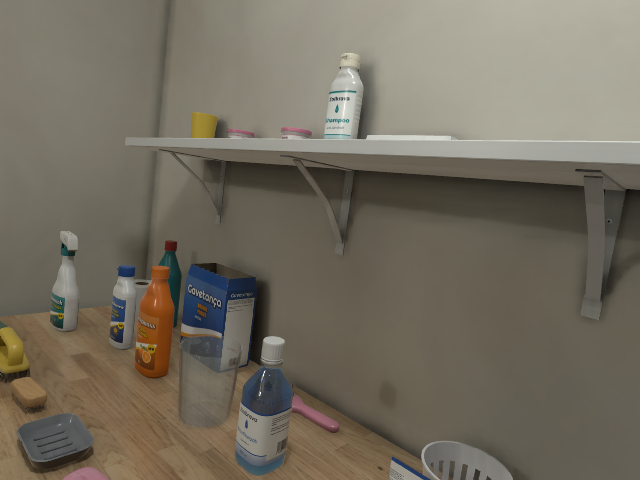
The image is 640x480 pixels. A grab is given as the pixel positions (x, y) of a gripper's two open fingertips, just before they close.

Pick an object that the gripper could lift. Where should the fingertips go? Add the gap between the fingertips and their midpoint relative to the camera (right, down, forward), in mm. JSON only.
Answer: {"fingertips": [[5, 406], [48, 394]], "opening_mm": 71, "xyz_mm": [-555, 304, 789]}

